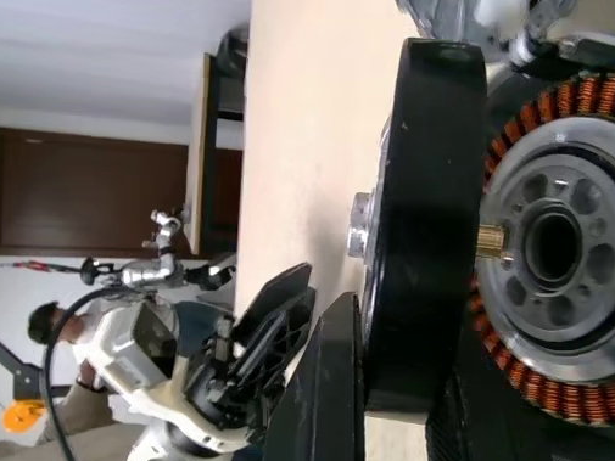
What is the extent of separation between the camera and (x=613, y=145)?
0.353 feet

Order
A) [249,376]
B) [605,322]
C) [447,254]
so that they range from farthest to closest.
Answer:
[249,376] > [605,322] > [447,254]

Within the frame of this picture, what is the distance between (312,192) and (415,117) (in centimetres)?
34.8

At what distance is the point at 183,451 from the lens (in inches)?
11.42

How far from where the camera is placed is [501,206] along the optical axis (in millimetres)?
136

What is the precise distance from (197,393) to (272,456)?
0.723 feet

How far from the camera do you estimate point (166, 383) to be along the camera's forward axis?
10.62 inches

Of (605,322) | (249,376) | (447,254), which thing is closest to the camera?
(447,254)

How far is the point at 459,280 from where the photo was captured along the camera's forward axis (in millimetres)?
65

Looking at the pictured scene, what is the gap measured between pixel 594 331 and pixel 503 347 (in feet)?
0.098

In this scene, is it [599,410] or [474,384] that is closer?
[474,384]

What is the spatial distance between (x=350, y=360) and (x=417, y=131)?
0.035 m

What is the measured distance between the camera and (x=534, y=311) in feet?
0.412

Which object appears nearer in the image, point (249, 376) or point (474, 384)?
point (474, 384)

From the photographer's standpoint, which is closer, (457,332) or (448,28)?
(457,332)

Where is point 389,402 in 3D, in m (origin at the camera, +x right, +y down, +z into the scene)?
(0.013, 0.027, 0.075)

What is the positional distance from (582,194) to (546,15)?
0.043 meters

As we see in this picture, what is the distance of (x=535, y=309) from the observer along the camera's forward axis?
125 millimetres

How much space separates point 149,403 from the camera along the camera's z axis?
10.42 inches

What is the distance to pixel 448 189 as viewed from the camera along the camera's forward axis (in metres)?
0.065

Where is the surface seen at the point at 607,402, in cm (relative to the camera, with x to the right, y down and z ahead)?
(6.7, 3.9, 10.6)

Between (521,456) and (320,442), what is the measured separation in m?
0.026

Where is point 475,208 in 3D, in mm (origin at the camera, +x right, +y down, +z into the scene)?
(23, -3, 65)
